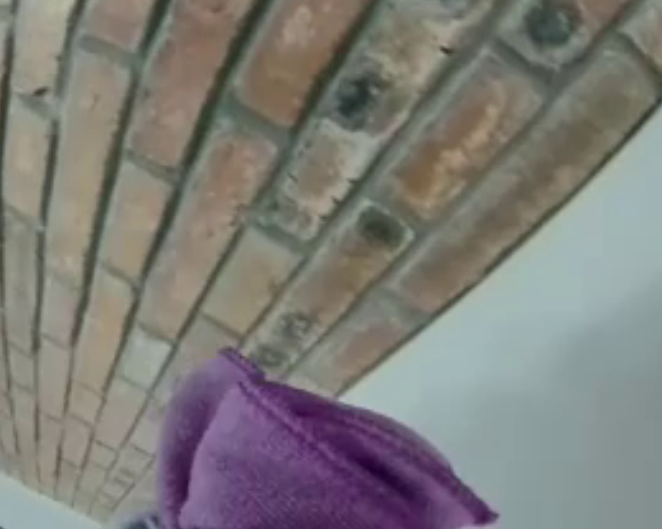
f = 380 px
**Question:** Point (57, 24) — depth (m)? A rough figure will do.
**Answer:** Maybe 0.22 meters.

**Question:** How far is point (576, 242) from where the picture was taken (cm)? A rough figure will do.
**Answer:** 25 centimeters from the camera.

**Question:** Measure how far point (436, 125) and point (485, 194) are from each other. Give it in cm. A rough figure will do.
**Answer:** roughly 6 centimeters

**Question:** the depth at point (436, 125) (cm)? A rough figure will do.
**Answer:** Maybe 26 centimeters.

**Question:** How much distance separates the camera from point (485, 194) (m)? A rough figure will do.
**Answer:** The camera is 0.28 meters from point (485, 194).

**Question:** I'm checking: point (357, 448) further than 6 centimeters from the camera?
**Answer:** yes

